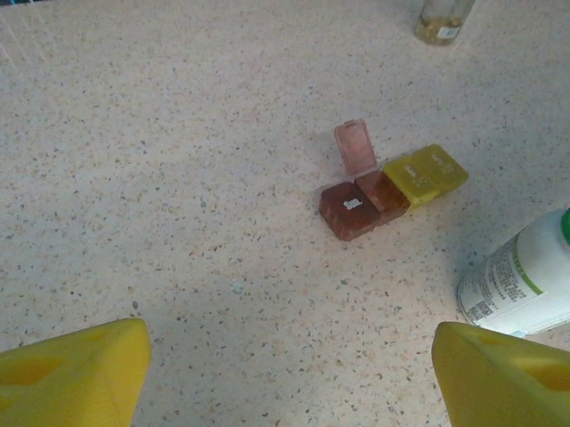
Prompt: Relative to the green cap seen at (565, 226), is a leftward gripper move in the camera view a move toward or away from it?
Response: away from

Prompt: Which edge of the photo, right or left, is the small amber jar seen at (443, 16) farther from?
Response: left

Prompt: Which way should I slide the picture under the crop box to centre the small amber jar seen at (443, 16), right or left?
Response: left

